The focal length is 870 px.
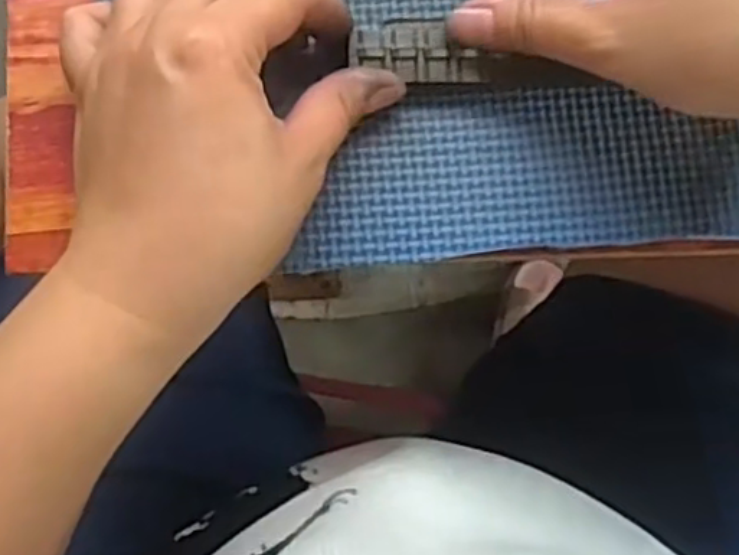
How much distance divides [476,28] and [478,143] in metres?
0.04

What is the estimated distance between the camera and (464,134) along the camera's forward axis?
0.31 metres

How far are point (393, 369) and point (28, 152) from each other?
85.0cm

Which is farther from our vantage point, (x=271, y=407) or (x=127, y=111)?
(x=271, y=407)

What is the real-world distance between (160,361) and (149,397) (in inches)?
0.53

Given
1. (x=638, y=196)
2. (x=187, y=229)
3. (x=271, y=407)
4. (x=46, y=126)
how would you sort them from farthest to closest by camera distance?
1. (x=271, y=407)
2. (x=638, y=196)
3. (x=46, y=126)
4. (x=187, y=229)

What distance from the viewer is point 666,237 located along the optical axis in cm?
32.7

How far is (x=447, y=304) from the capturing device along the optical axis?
1.11 metres

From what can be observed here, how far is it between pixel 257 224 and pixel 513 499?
203mm

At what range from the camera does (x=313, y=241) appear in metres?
0.30

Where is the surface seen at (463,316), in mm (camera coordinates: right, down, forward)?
(107, 43, 1112)

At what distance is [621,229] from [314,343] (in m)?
0.78

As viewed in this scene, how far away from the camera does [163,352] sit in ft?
0.80

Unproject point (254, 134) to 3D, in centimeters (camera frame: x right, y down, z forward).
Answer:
(-3.3, -4.0, 24.1)

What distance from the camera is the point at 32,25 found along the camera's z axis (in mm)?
296

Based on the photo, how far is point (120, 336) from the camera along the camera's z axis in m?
0.24

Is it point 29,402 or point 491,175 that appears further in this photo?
point 491,175

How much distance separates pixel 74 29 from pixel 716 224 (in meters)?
0.23

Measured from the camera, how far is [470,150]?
12.37 inches

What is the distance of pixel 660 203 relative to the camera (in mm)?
327

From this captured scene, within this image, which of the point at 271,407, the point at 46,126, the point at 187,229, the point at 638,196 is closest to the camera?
the point at 187,229

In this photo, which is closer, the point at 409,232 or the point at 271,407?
the point at 409,232

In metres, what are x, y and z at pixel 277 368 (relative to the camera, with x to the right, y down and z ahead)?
(-0.054, 0.051, 0.505)
